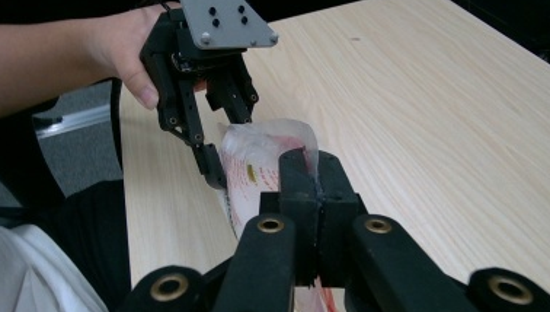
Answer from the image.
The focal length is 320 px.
Operator: Which one's further back, the spot at (445, 3) or the spot at (341, 181)?
Robot: The spot at (445, 3)
Operator: Tell me the distance from the viewpoint to the spot at (296, 213). I need it in inches.
Robot: Around 3.2 in
Operator: What's the camera's distance to the spot at (12, 109)? I need it in inches.
Robot: Around 13.6 in
Operator: How far from the spot at (341, 181) is the spot at (445, 3)? I need it in inches.
Robot: Around 24.5 in
Operator: Let me know the depth of the spot at (479, 207). I need it in inches.
Robot: Around 12.5 in
Operator: Measure the spot at (150, 36) to the spot at (12, 109), straight line. I need it in inches.
Robot: Around 9.2 in
Operator: So is the spot at (150, 36) further from the camera than 4 in, would you say?
Robot: Yes
